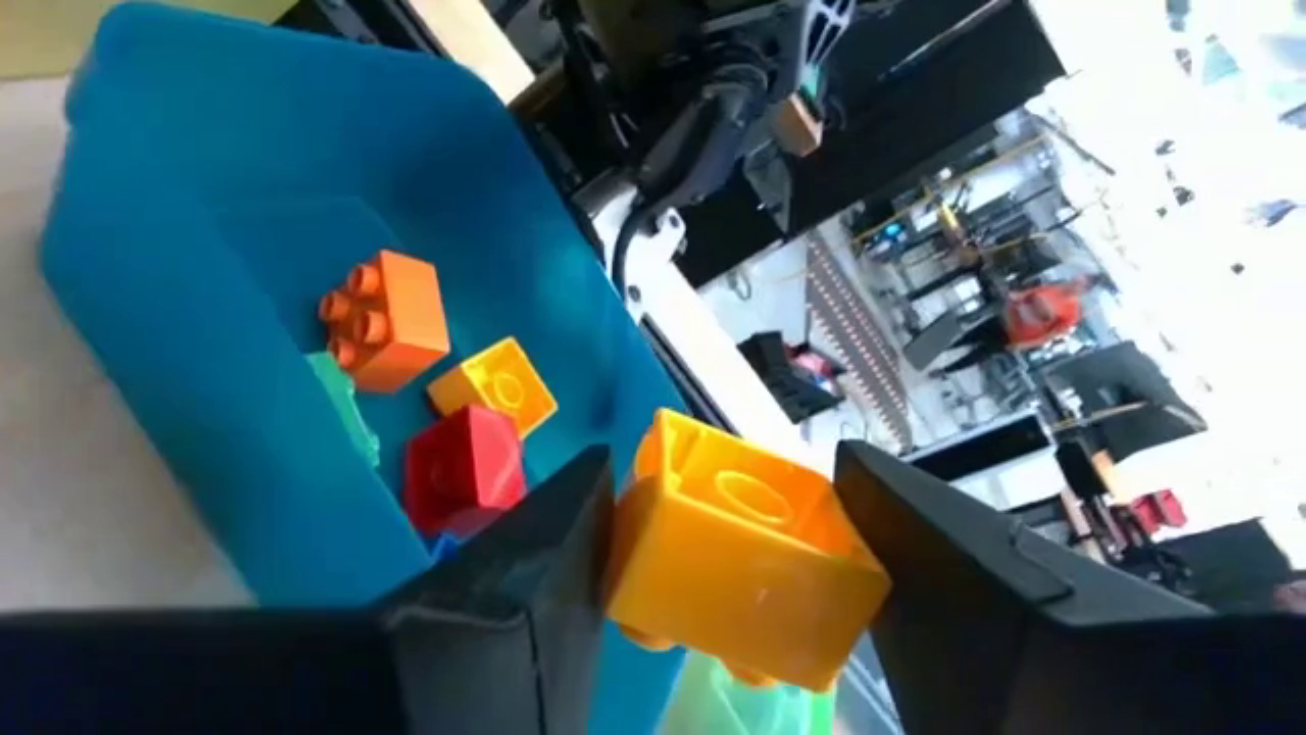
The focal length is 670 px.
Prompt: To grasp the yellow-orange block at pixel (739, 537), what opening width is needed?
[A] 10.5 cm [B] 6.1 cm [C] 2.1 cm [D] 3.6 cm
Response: [D]

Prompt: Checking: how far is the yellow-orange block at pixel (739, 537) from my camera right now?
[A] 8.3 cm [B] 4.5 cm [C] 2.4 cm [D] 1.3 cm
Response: [A]

